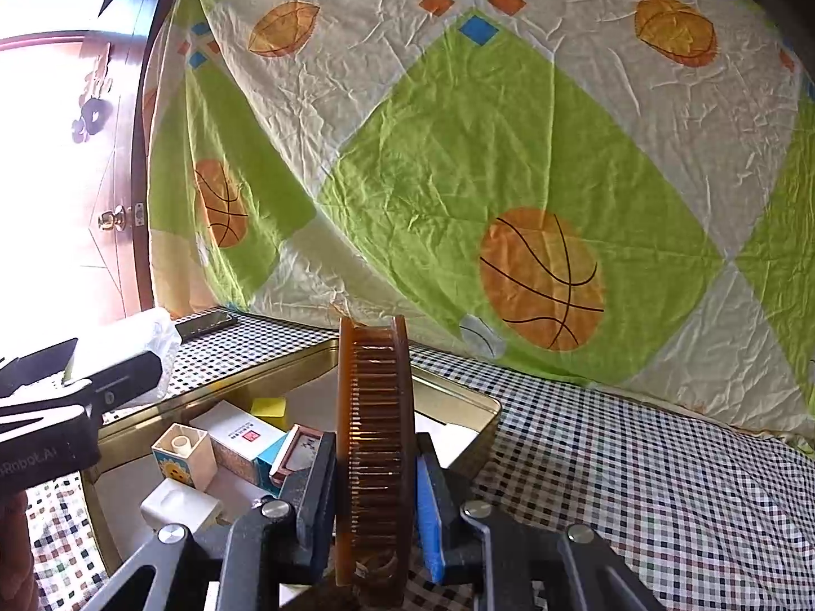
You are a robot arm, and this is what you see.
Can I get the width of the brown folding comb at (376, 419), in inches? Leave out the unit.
0.9
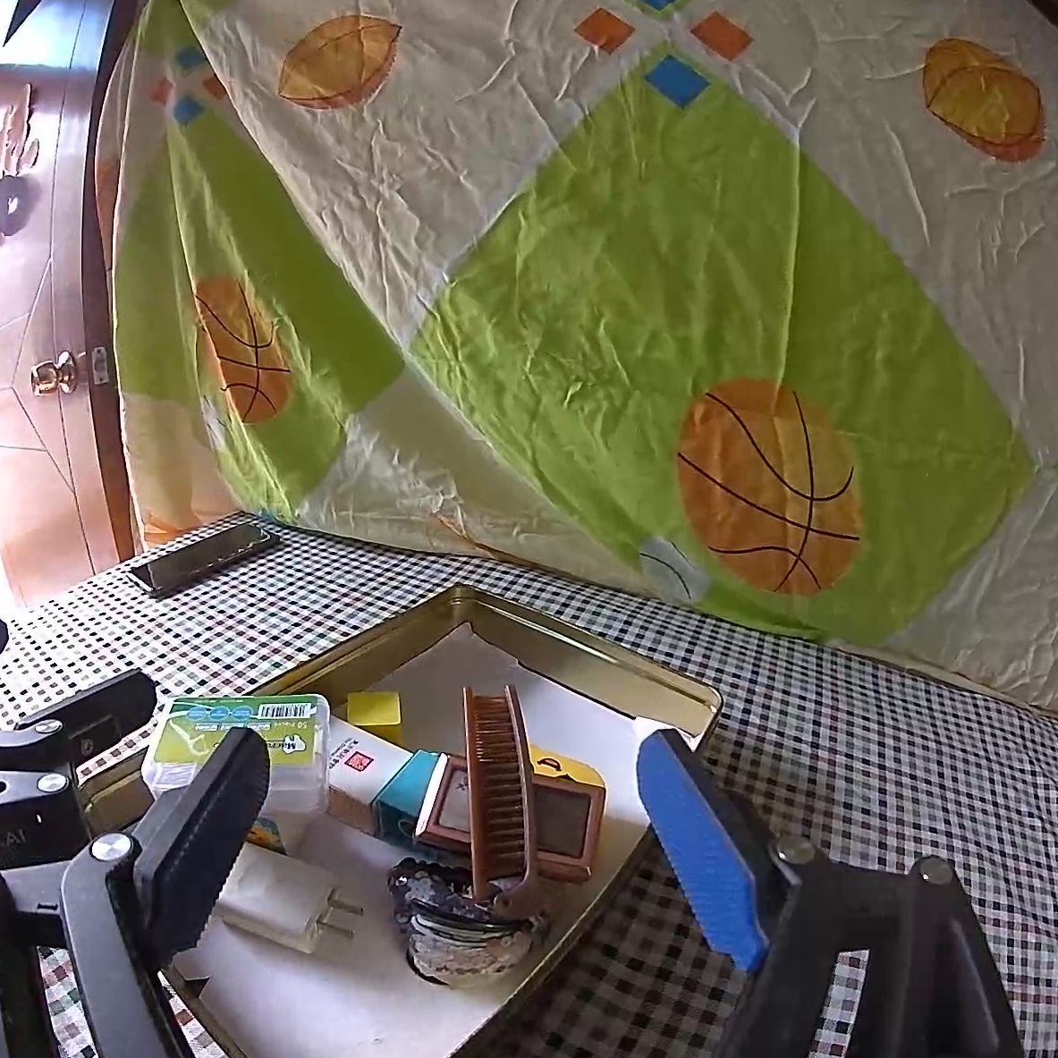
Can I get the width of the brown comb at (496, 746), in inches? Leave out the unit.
0.9
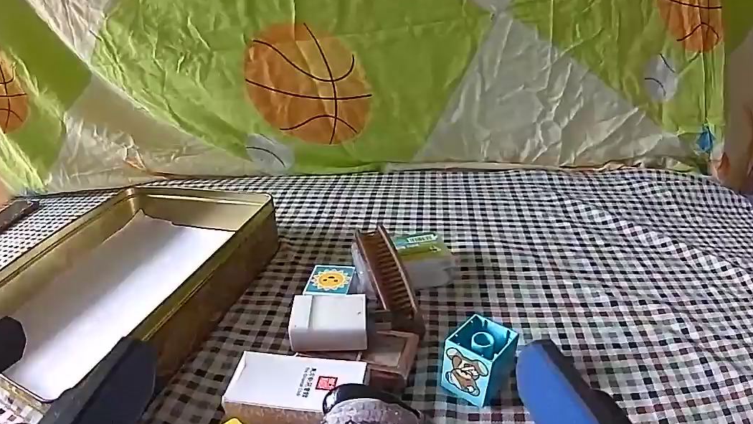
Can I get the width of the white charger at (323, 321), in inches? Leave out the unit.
1.8
